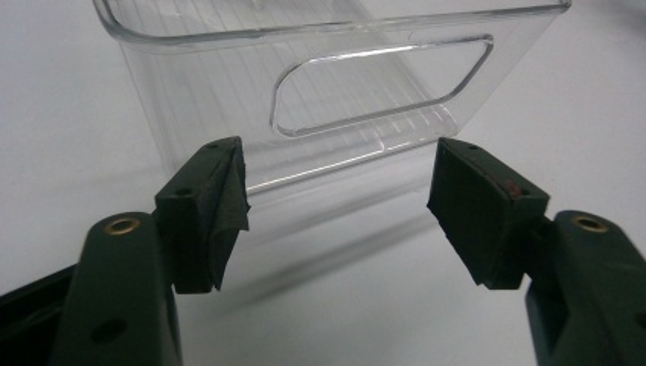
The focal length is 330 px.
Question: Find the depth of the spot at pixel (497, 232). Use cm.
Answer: 8.2

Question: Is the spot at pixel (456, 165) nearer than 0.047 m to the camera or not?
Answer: No

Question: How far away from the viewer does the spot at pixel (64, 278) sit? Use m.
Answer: 0.064

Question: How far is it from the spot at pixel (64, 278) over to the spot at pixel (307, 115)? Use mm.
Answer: 129

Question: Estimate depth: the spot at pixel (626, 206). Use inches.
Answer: 7.5

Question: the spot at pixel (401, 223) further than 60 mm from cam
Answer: Yes

